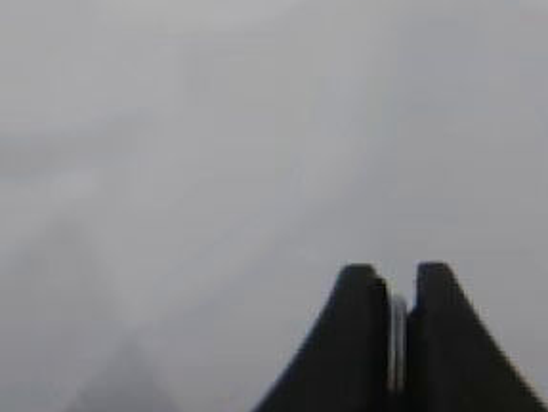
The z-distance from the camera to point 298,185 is 12 in.
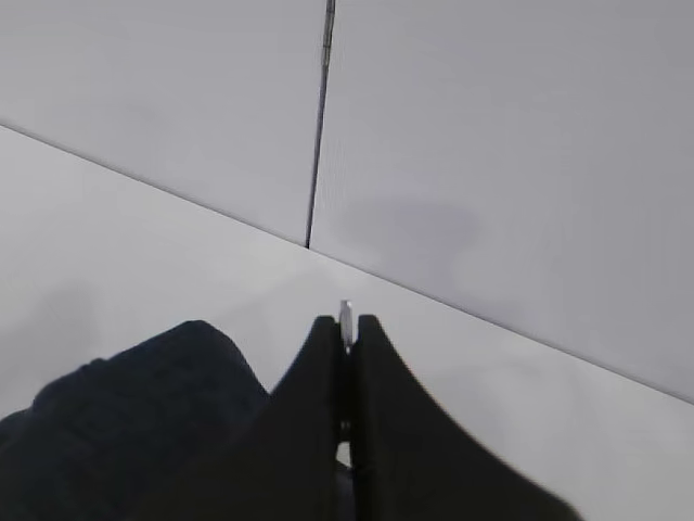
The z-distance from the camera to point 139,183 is 19 in.
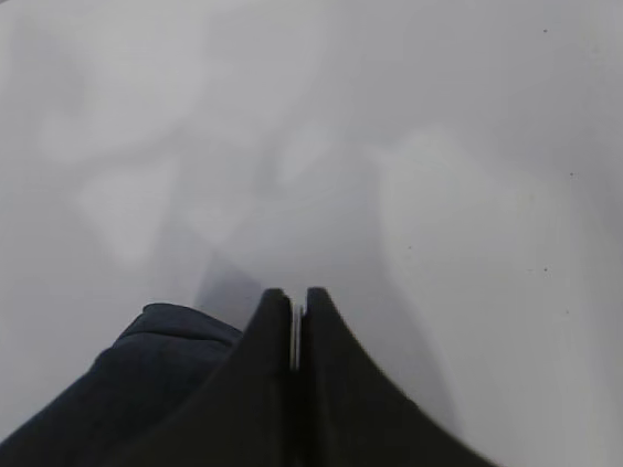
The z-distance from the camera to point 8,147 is 14 in.
